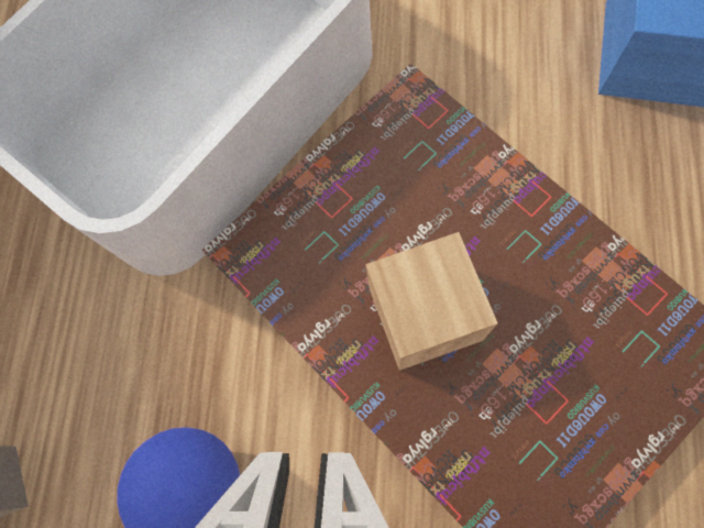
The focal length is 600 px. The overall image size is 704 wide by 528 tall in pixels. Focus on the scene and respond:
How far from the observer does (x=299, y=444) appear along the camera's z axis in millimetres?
223

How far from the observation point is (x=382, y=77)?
0.27 m

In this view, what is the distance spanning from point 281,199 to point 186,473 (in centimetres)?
10.9

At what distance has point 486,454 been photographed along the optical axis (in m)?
0.21

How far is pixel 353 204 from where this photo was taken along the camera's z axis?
0.786ft

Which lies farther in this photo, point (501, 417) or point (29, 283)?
point (29, 283)

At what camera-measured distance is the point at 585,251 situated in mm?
228

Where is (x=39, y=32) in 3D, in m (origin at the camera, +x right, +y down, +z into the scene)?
(-0.120, -0.089, 0.232)

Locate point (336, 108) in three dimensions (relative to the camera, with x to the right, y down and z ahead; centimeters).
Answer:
(-0.7, -6.8, 26.2)

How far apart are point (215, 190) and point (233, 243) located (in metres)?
0.03

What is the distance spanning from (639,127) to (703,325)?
86 mm

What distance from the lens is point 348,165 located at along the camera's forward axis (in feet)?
0.80

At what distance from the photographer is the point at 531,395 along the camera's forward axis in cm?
21.4

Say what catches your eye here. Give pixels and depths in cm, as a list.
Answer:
- book (551, 285): 22.5 cm
- ball (175, 480): 18.5 cm
- cube (430, 300): 19.3 cm
- bin (158, 99): 26.7 cm

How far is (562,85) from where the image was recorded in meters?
0.26

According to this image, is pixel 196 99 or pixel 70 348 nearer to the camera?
pixel 70 348

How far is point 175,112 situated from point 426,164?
112mm

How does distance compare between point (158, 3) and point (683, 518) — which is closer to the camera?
point (683, 518)
